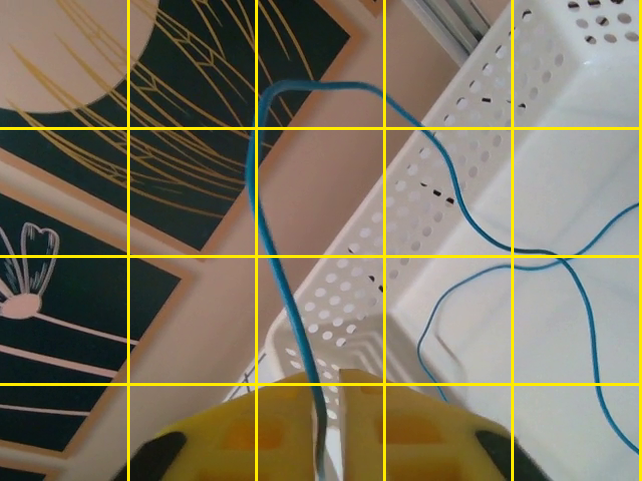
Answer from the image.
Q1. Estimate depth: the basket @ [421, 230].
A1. approximately 12.7 inches

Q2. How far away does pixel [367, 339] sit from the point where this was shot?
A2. approximately 13.4 inches

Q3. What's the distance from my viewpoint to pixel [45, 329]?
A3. approximately 18.4 inches

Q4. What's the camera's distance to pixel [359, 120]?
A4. approximately 18.8 inches

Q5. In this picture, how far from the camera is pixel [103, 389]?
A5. approximately 20.5 inches

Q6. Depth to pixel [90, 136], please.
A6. approximately 15.9 inches

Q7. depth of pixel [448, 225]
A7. approximately 12.8 inches

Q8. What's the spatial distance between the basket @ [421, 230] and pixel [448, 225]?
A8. approximately 0.9 inches

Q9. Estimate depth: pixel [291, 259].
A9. approximately 20.4 inches

